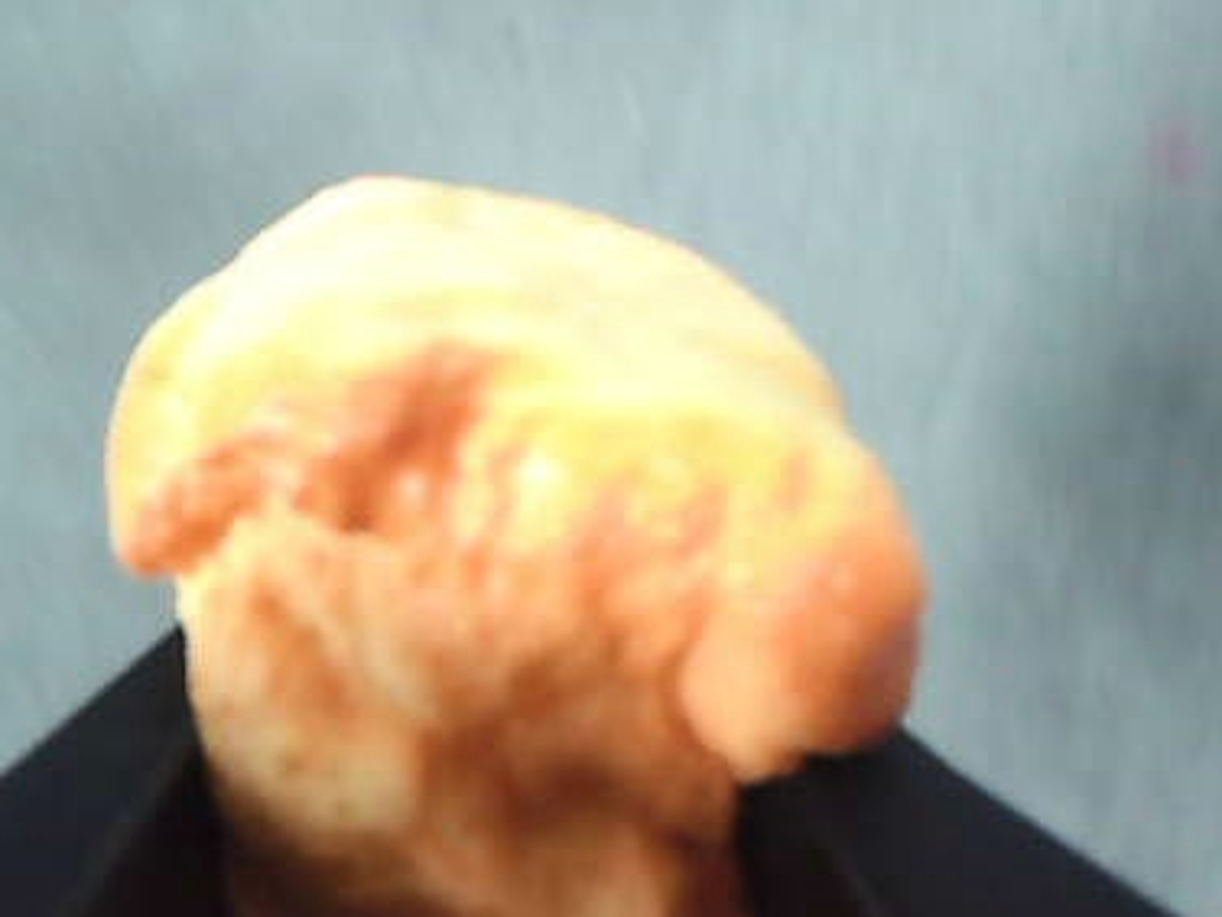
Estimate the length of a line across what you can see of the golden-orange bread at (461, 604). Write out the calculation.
Physical span: about 4.3 cm
Edge pixels: (177, 604), (921, 604)
Span in pixels = 921 - 177 = 744 px
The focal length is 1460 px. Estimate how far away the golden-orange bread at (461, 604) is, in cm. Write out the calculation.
Distance = focal length * physical span / span in pixels = 1460 * 4.3 / 744 = 8.4 cm
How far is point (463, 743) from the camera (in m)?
0.079
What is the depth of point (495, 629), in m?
0.078
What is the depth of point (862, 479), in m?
0.086
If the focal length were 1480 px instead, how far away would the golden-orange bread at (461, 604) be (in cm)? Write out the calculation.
Distance = focal length * physical span / span in pixels = 1480 * 4.3 / 744 = 8.6 cm
